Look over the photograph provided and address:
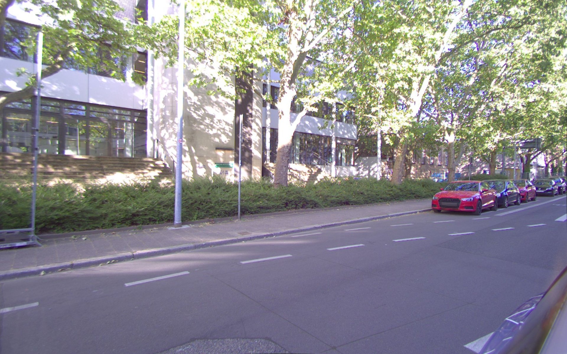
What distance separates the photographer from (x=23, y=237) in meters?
5.66

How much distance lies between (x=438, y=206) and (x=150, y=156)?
578 inches

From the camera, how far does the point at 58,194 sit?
6.99 metres

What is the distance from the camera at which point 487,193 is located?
41.6 ft

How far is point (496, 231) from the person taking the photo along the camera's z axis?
8.10m

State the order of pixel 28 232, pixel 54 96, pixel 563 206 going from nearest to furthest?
pixel 28 232, pixel 563 206, pixel 54 96

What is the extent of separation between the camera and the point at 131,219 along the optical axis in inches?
297

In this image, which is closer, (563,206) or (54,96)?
(563,206)

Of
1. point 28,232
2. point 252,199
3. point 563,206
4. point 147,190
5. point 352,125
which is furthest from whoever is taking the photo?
point 352,125

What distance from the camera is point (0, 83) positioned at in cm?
1517

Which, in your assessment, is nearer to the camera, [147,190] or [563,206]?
[147,190]

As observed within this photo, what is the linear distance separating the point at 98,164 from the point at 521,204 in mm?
22282

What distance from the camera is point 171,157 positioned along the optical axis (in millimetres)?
16481

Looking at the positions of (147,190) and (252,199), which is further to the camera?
(252,199)

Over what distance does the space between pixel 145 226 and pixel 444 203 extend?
1162 centimetres

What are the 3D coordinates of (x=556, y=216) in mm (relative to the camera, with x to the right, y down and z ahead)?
(10380, 1564, 10993)

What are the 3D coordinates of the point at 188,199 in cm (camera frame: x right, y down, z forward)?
(-285, 78, 913)

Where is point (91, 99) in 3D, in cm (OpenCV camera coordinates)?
(-1135, -430, 1774)

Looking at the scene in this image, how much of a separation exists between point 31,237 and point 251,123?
47.7 feet

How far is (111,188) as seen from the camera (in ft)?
26.8

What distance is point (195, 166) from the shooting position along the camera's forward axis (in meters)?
16.9

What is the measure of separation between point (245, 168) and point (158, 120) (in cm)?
589

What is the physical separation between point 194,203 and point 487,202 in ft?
39.8
